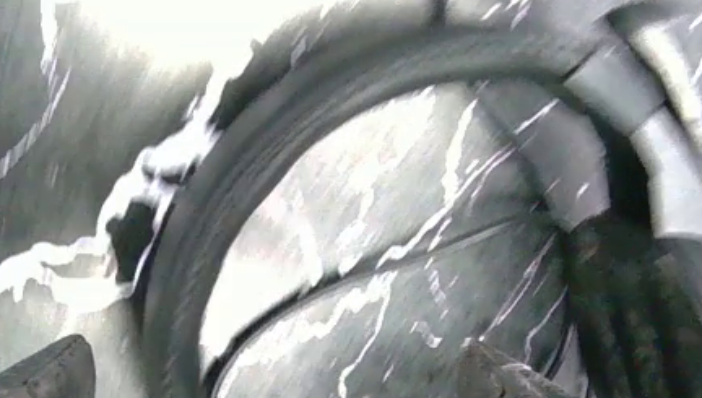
depth at pixel (624, 129) (centimeters): 17.9
real distance the headband at (174, 291) to pixel (199, 267) (centimeters): 0.8
the headband at (174, 291) distance from viewpoint (centimeters): 16.6
pixel (493, 233) camera depth (centimeters): 22.8
depth to pixel (320, 132) (centimeters): 17.3
pixel (199, 267) distance to camera (centimeters): 16.8
range to pixel (602, 389) (centimeters): 23.5
foreground pick, pixel (686, 33) vs pixel (299, 60): pixel (299, 60)
